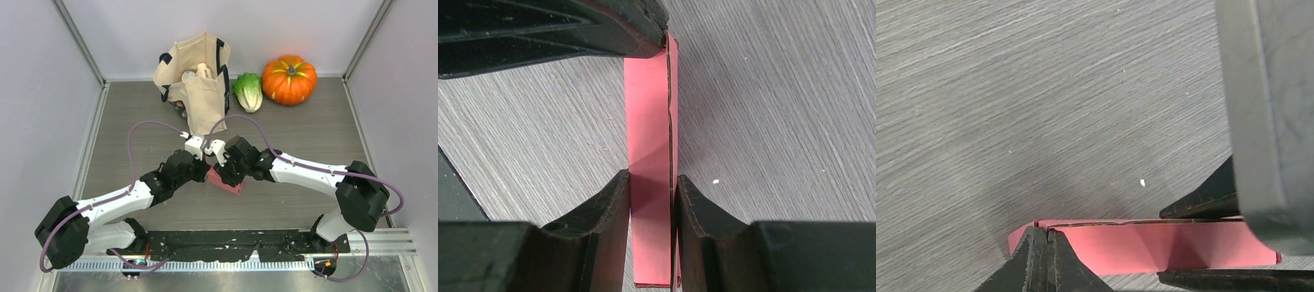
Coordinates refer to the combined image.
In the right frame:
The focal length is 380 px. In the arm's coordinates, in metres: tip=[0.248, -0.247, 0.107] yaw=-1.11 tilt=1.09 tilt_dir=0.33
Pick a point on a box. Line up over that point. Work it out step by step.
Box: pixel (1130, 244)
Spot straight below the gripper: (1014, 250)
Gap right in the image ~ 0.040 m
Gap up in the image ~ -0.001 m
Image right, in the arm's axes = (cos(yaw), sin(yaw)) = (cos(-1.11), sin(-1.11)) = (0.445, -0.896)
Image up, in the arm's axes = (-sin(yaw), cos(yaw)) = (0.896, 0.445)
Move = gap right * image right + gap up * image up = 0.040 * (0.445, -0.896) + (-0.001) * (0.896, 0.445) = (0.017, -0.036) m
Target = tip + move = (0.248, -0.247) + (0.017, -0.036) = (0.265, -0.283) m
Length of the move = sqrt(0.017**2 + (-0.036)**2) = 0.040 m
Lined up already (within 0.02 m)? 0.040 >= 0.02, so no
